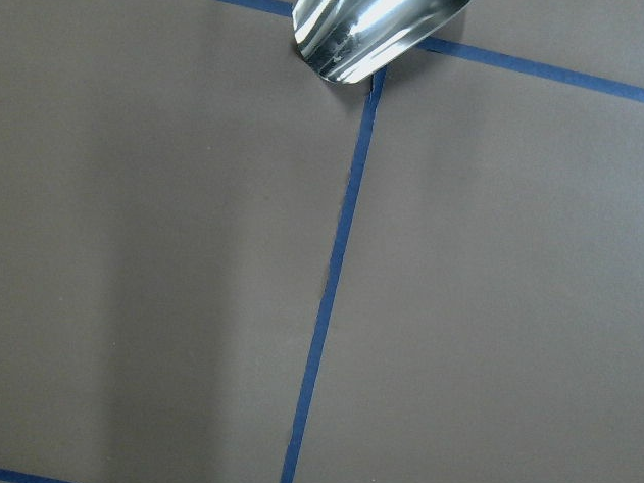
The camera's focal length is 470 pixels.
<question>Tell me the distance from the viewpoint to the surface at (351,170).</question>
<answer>about 36.0 centimeters</answer>
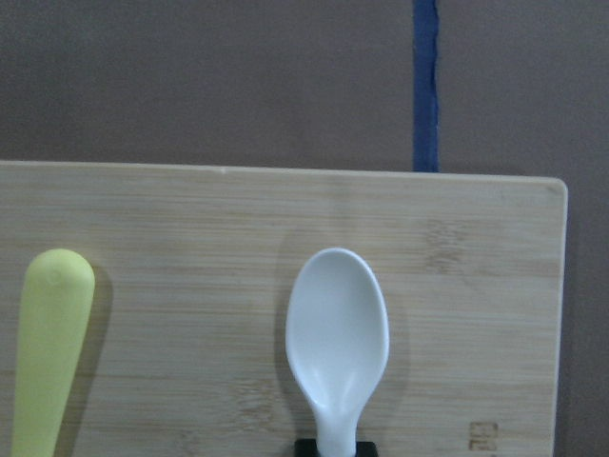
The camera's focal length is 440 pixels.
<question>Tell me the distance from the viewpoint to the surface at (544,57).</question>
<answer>about 16.6 centimeters</answer>
